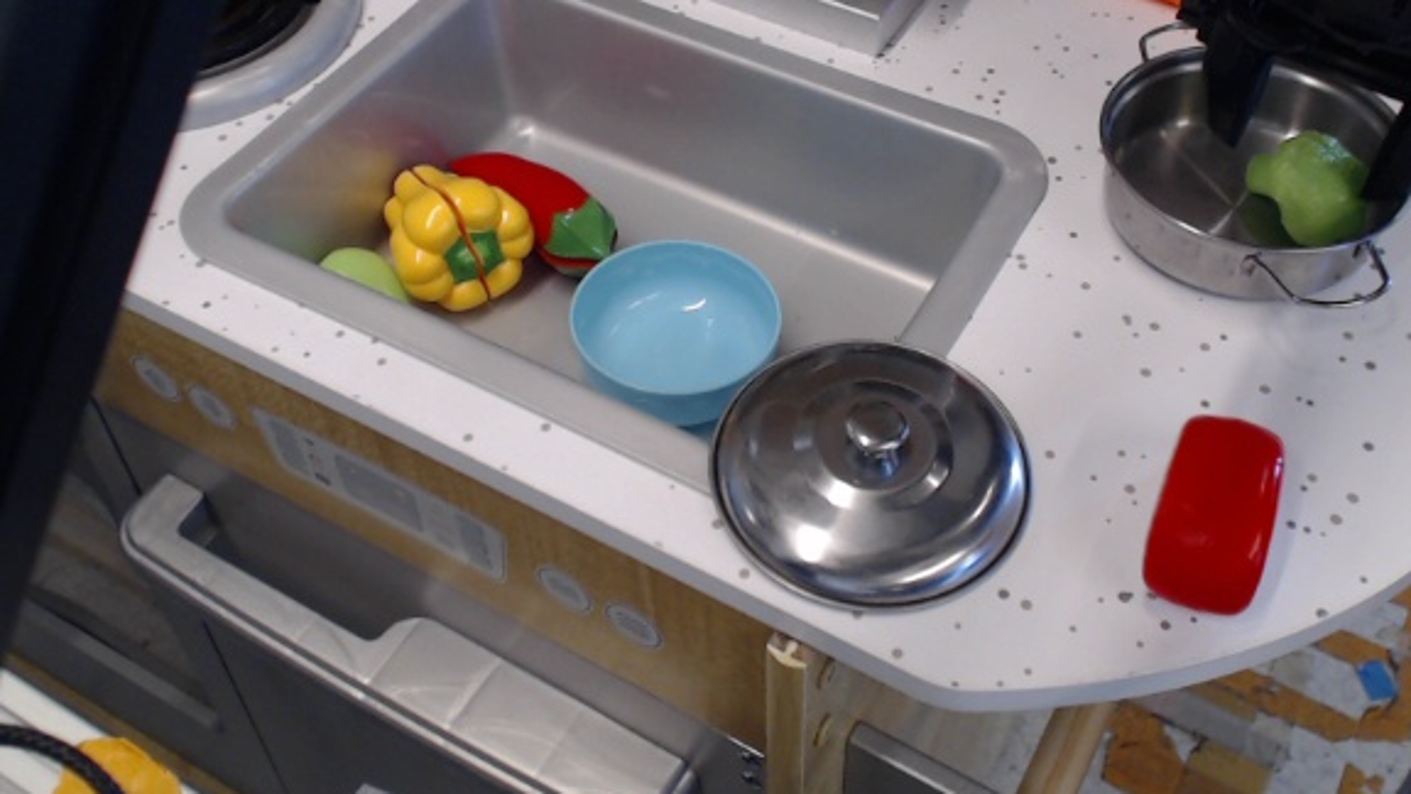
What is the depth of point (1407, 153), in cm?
44.4
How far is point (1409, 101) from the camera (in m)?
0.44
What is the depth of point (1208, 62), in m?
0.46
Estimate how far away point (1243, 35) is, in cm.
44.6
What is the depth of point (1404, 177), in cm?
45.3
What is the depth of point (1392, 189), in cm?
46.0
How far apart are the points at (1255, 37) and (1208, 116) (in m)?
0.04
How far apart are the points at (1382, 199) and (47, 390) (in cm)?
40.5
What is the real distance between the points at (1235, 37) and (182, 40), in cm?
35.7
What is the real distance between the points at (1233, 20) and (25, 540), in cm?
36.7
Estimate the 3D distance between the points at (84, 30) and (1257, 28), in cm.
37.3
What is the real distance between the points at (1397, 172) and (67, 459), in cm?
39.2
